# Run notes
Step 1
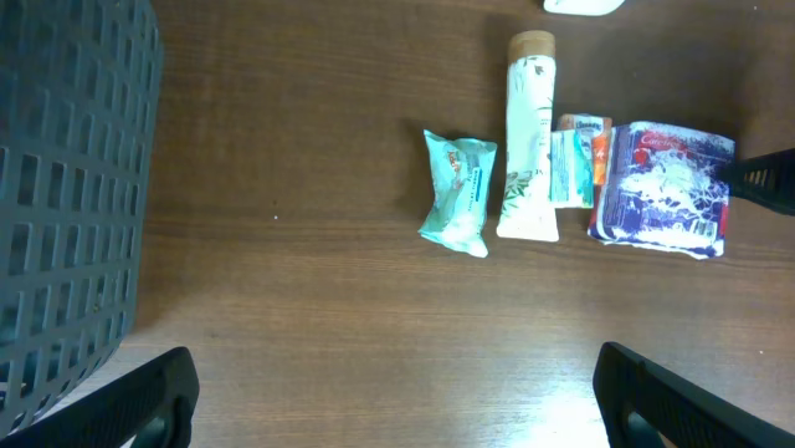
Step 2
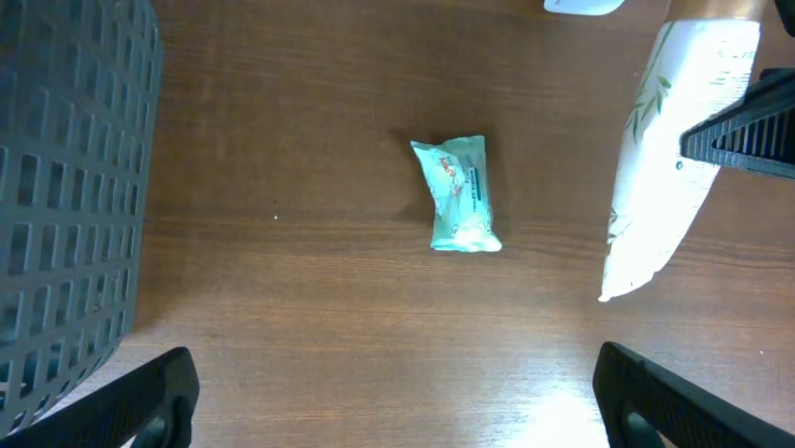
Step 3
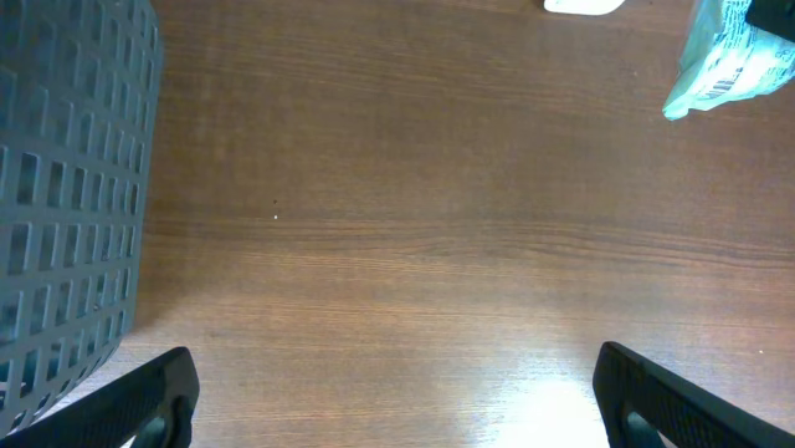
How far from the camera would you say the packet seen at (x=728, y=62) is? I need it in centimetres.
~24.5 centimetres
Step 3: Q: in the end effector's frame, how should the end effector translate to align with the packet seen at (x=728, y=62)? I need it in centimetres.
Right by 20.2 centimetres; up by 5.4 centimetres
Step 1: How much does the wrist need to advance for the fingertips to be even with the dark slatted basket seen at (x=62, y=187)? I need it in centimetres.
~15.3 centimetres
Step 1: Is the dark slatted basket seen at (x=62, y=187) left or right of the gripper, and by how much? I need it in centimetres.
Left by 20.2 centimetres
